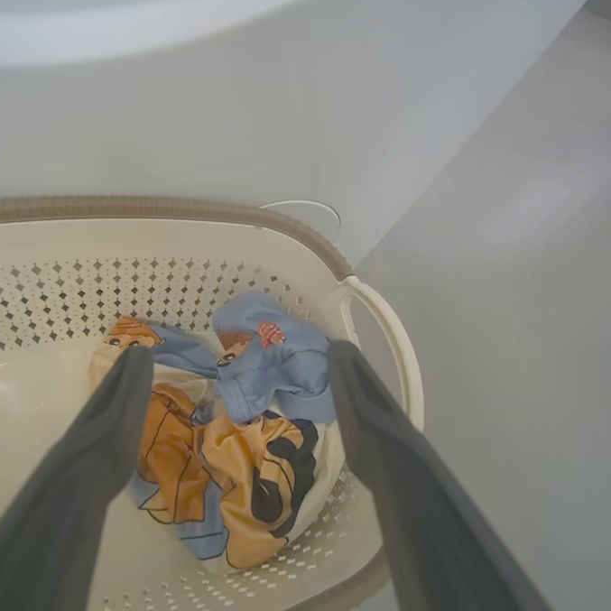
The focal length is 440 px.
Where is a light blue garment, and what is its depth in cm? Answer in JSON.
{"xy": [278, 373], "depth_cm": 27.2}
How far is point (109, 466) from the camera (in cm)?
7.7
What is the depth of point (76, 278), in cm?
30.9
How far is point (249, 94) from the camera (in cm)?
22.8
